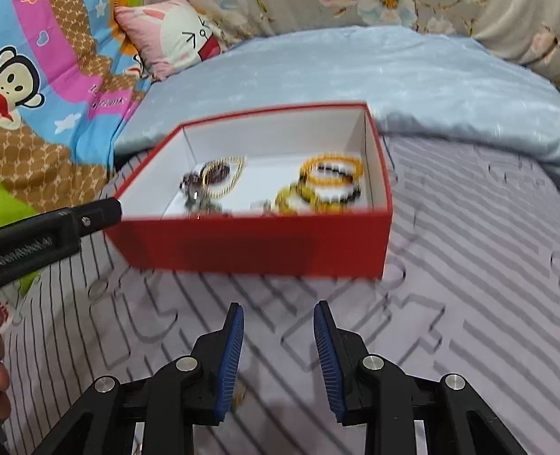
Give me the depth of point (134,275). [mm] -> approximately 233 millimetres
I'm trying to tell which is farther from the camera, point (302,206) or point (376,345). -> point (302,206)
Estimate the extra distance from the camera to point (122,138) compared with point (364,132). [mm] -> approximately 135 millimetres
